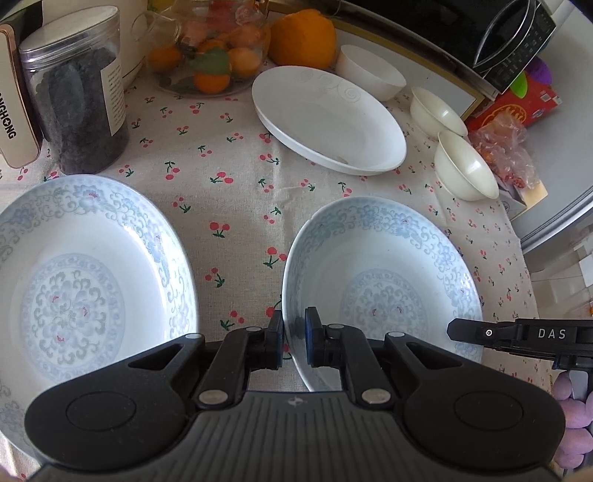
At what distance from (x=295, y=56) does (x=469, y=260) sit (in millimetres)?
320

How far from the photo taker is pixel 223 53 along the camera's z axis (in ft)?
0.676

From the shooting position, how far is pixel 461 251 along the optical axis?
263mm

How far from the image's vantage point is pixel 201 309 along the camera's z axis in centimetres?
15.5

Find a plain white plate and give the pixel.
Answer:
(326, 119)

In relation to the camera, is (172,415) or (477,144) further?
(477,144)

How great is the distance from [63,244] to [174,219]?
8.4 centimetres

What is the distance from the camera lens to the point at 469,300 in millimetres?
196

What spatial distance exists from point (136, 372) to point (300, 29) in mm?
365

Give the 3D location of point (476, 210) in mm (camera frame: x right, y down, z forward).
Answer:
(255, -57, 320)

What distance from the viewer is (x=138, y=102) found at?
8.32 inches

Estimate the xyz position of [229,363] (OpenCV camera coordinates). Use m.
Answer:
(-0.019, 0.033, 0.075)

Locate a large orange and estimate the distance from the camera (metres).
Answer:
(302, 37), 0.263 metres

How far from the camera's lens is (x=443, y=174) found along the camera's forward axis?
0.297 metres

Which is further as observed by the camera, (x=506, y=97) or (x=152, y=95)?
(x=506, y=97)

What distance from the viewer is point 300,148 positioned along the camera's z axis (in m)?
0.211

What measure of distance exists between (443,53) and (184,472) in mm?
535

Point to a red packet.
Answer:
[515, 108]

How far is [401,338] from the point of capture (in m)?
0.094

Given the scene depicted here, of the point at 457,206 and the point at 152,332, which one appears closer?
the point at 152,332

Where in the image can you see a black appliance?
(512,41)

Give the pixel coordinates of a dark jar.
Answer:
(78, 96)
